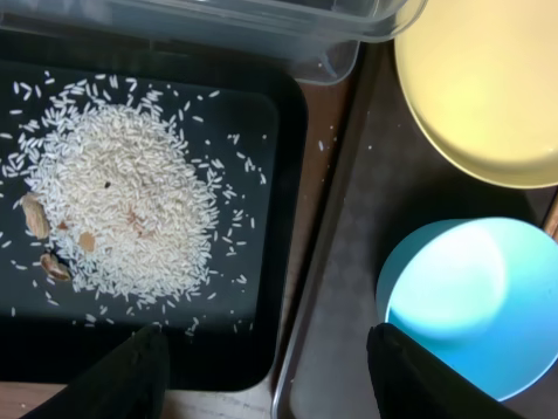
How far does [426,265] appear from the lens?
0.885 ft

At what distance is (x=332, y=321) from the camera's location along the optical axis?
0.880 feet

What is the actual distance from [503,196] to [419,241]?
0.079 meters

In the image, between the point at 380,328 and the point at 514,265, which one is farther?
the point at 514,265

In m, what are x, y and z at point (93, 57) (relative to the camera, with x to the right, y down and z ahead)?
(-0.102, -0.083, 0.204)

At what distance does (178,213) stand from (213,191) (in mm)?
26

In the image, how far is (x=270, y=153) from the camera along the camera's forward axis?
24.1 centimetres

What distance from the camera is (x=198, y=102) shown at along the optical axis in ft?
0.751

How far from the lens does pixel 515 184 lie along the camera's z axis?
25.0cm

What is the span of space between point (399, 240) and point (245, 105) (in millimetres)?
137

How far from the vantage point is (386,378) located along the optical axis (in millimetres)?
78

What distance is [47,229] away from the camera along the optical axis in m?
0.229

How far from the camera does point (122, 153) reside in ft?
0.736

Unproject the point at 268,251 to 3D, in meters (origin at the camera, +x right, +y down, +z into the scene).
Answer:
(-0.007, 0.027, 0.251)

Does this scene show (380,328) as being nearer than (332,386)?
Yes

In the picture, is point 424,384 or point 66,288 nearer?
point 424,384

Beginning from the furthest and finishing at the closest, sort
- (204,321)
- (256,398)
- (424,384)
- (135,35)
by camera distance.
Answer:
(256,398) > (204,321) > (135,35) > (424,384)

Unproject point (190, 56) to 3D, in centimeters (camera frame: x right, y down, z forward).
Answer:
(-4.6, -8.0, 19.6)

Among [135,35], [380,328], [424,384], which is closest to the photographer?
[424,384]

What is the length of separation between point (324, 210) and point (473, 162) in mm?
103

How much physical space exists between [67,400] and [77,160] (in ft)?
0.643

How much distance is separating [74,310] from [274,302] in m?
0.132

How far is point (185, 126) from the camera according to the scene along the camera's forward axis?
0.231 meters
